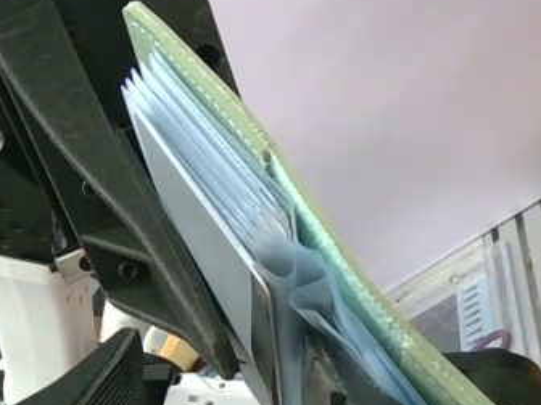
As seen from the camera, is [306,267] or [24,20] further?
[24,20]

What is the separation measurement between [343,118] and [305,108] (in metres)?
0.038

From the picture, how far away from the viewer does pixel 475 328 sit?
0.674 m

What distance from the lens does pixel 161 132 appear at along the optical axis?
0.151 meters

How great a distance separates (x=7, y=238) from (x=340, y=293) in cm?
25.4

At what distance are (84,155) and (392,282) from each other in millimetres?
673

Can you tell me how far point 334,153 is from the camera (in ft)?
2.331

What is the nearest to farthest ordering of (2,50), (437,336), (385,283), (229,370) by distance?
(229,370)
(2,50)
(437,336)
(385,283)

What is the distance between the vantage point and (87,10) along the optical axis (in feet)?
0.634

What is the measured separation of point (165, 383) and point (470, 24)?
39.0 centimetres

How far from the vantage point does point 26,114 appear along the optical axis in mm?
201

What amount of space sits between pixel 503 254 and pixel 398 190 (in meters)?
0.124

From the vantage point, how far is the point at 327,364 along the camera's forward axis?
116 mm

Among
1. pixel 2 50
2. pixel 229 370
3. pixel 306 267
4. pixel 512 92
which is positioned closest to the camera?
pixel 306 267

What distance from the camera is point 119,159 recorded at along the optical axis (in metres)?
0.181

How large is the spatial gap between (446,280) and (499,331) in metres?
0.118

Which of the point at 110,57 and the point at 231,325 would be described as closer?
the point at 231,325

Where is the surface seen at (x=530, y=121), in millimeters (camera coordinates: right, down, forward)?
(241, -74, 655)

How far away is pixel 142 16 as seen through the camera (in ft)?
0.517

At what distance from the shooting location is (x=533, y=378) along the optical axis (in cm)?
43.3

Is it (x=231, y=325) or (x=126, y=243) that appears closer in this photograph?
(x=231, y=325)

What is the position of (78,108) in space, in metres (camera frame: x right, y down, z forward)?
(-0.051, -0.025, 0.186)

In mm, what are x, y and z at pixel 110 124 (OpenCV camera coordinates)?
(-43, -21, 187)
